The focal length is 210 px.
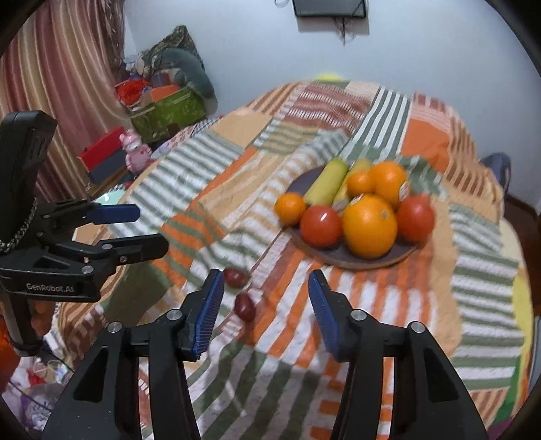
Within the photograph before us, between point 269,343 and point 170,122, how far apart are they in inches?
58.30

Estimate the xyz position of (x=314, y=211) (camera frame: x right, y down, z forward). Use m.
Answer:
(0.053, -0.014, 0.217)

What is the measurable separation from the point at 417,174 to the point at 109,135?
3.756 feet

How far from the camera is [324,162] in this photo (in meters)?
0.340

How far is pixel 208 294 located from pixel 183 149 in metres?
0.371

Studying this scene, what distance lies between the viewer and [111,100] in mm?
1077

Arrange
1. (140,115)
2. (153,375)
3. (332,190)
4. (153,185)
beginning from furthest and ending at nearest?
(140,115)
(153,185)
(332,190)
(153,375)

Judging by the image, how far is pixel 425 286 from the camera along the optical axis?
16.4 centimetres

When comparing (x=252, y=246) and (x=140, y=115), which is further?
(x=140, y=115)

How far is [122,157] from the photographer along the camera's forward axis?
0.809 metres

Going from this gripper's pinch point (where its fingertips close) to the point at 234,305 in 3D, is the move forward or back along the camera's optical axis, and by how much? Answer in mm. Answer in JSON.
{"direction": "forward", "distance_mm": 57}

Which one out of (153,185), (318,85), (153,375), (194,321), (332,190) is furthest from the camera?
(318,85)

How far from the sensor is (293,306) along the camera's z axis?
0.181 meters

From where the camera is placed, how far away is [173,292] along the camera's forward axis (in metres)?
0.206

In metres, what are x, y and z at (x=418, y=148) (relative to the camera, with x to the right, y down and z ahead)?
(0.308, -0.152, 0.314)

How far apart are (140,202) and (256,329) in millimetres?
300

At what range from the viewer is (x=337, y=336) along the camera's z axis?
6.6cm

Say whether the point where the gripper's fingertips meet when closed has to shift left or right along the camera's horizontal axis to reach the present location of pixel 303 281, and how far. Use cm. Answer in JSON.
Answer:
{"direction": "right", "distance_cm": 3.8}

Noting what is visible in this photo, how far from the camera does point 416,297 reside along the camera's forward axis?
0.147 m

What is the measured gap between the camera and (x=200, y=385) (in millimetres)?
130

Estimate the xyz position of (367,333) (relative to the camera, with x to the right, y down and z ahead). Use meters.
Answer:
(0.038, 0.040, 0.062)

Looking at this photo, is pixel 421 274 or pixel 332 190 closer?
pixel 421 274

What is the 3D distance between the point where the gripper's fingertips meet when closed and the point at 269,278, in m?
0.080

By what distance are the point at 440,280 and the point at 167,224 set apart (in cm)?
36.2

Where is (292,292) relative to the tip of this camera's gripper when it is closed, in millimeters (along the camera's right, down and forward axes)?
(26, 29, 64)

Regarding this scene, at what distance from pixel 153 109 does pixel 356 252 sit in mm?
1478

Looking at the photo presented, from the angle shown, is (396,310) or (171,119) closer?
(396,310)
